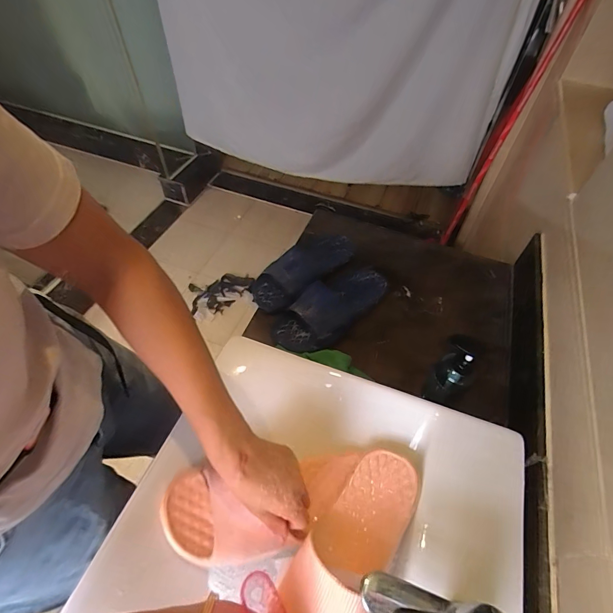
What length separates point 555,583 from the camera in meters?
0.391

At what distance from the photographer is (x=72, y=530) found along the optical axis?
441 millimetres

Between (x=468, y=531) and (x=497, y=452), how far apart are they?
0.111 meters

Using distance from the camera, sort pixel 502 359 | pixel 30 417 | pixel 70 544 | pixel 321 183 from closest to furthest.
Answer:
pixel 30 417 < pixel 70 544 < pixel 502 359 < pixel 321 183

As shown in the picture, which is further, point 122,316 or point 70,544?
point 70,544

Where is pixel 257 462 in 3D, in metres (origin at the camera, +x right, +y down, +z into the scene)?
(-0.046, 0.150, 0.350)

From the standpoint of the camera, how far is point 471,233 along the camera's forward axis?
70.63 inches

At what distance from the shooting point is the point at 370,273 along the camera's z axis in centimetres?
79.3

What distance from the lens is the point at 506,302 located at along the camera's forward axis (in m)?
0.788

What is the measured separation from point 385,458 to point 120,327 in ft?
1.135

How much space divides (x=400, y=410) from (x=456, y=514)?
13.4 centimetres

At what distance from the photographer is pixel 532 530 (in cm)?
43.6

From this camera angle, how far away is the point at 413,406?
0.485 metres

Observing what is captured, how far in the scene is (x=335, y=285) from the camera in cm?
76.0

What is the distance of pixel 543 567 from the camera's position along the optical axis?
0.406 meters

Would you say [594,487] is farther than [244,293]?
No

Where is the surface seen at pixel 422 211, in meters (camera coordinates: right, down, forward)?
(0.684, -0.557, 2.060)

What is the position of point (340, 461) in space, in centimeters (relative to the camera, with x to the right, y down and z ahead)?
(4.6, 20.3, 46.7)

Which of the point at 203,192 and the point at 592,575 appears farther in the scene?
the point at 203,192

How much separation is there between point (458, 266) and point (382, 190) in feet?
4.366

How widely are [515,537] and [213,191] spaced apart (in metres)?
2.148

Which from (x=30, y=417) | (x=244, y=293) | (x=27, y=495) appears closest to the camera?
(x=30, y=417)

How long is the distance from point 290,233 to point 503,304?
1.350 metres
